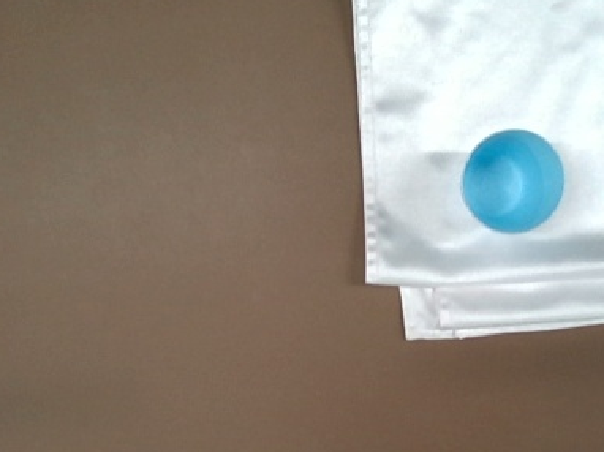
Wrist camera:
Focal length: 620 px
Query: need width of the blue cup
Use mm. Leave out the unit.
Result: 78
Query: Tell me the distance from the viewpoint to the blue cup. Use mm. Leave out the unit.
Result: 480
